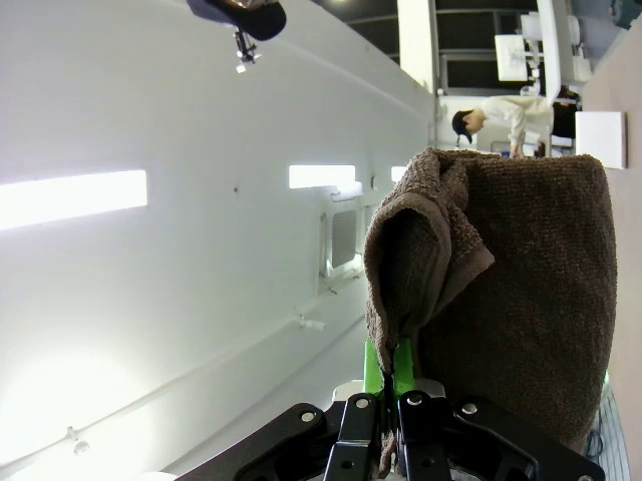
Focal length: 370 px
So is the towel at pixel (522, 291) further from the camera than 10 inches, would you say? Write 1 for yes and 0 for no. 0
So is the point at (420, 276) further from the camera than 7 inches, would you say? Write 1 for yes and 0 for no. 0
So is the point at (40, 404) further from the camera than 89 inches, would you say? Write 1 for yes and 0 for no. 0
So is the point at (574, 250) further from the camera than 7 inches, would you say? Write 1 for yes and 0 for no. 0
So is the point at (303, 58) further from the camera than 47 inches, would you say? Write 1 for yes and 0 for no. 1
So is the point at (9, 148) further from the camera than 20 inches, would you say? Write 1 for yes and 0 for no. 1
